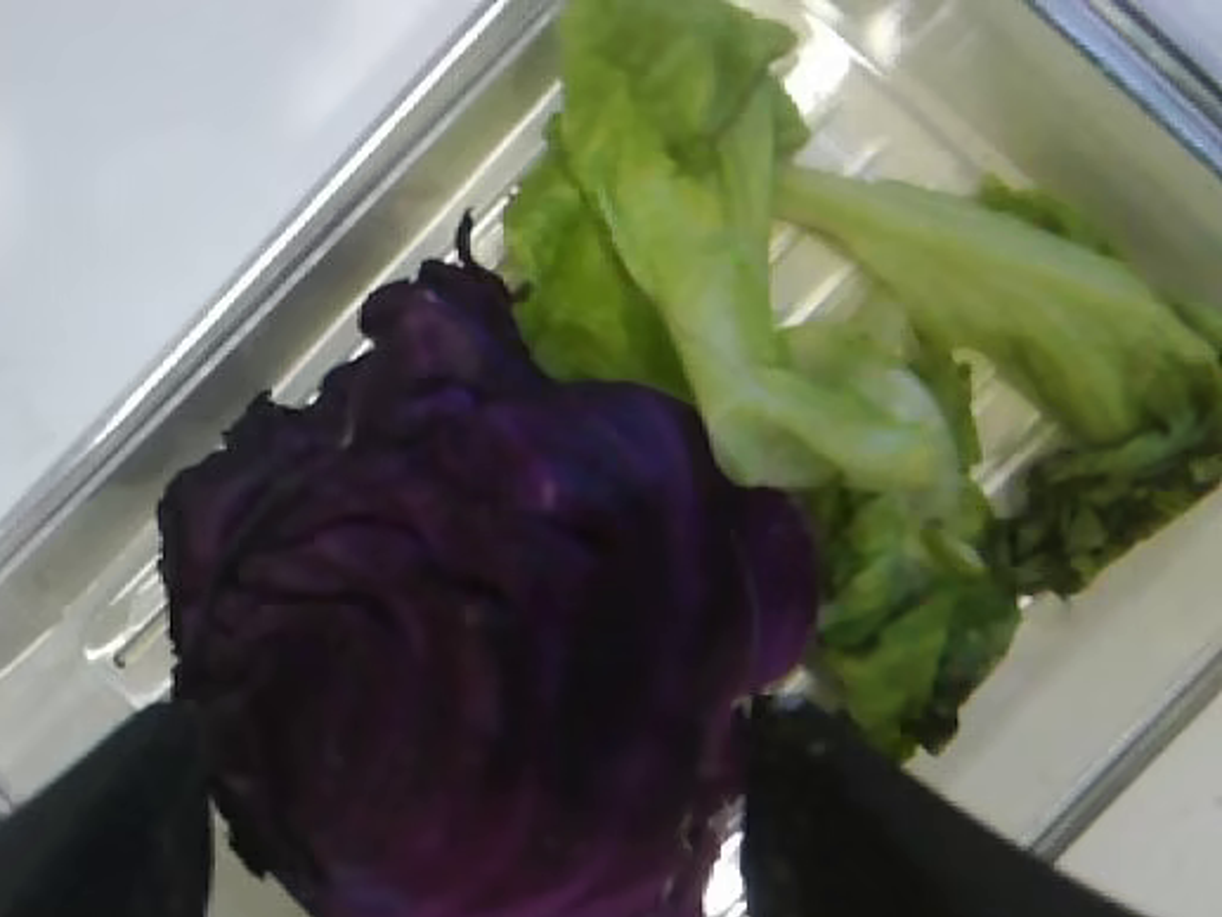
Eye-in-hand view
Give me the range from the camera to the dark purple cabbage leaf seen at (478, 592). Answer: 16.4 centimeters
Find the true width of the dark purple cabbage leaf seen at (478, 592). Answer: 10.4 centimeters
